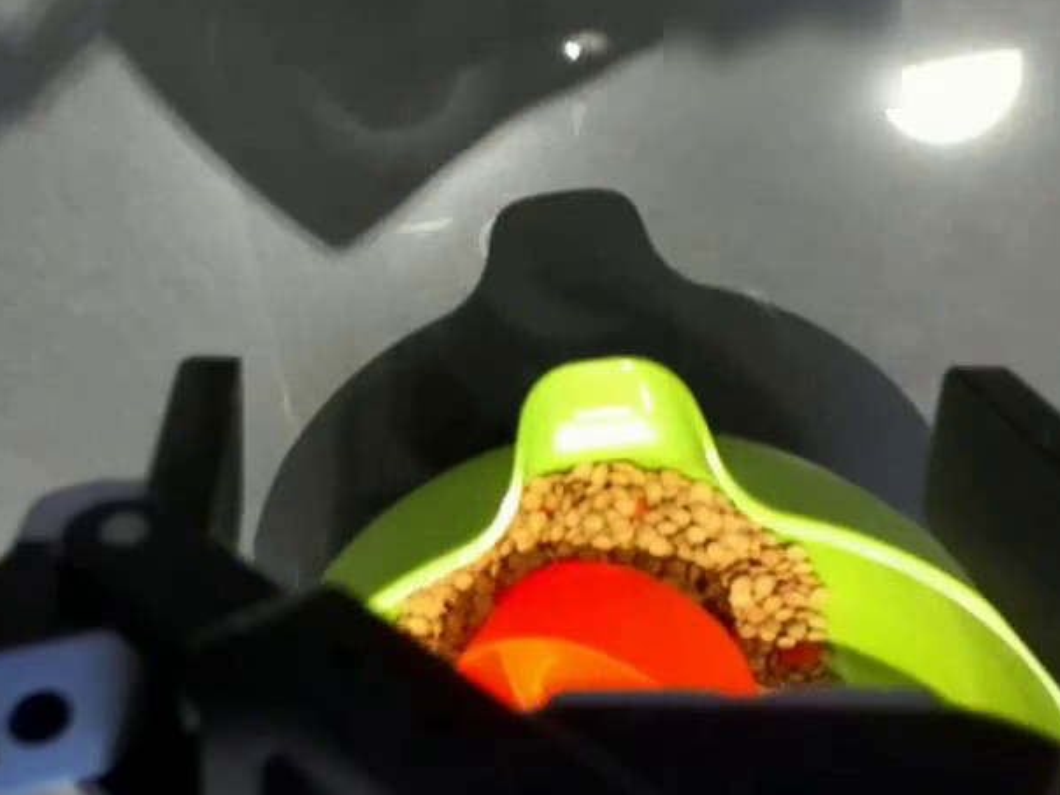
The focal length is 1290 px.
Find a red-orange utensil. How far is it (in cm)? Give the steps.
Pixel: (627, 615)
Opposite edges: (467, 640), (721, 622)
Size in the image = sqrt((721 - 467)^2 + (640 - 622)^2) = 255 px
Physical size ≈ 6.2 cm
Distance from the camera = focal length * physical size / size in the image = 1290 * 6.2 / 255 = 31.4 cm
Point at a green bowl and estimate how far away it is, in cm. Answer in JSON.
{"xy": [890, 611], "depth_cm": 31.6}
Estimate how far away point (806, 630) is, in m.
0.34
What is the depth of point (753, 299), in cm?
32.5
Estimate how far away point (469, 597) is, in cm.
33.6
